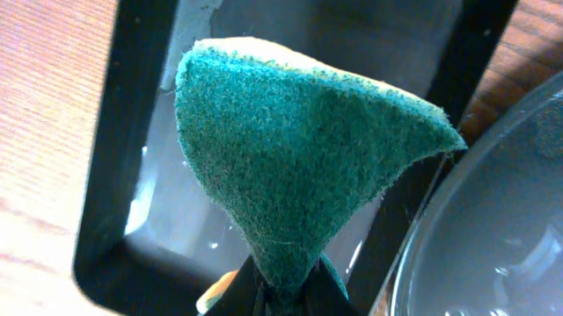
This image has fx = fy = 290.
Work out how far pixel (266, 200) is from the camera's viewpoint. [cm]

6.6 centimetres

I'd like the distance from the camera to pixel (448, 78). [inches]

6.5 inches

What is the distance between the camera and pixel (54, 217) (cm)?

23.4 centimetres

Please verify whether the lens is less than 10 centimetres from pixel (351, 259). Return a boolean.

false

